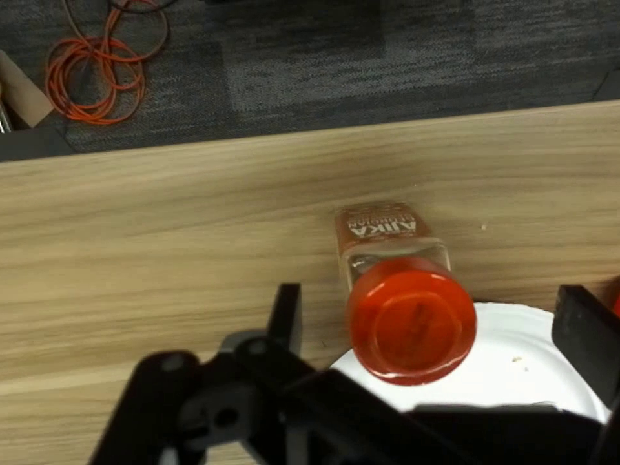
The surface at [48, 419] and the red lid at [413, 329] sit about twenty-five centimetres from each other.
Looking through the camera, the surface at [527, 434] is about nine centimetres away.
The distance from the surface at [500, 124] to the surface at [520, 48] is one hundred eighteen centimetres.
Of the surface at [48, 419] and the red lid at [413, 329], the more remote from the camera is the surface at [48, 419].
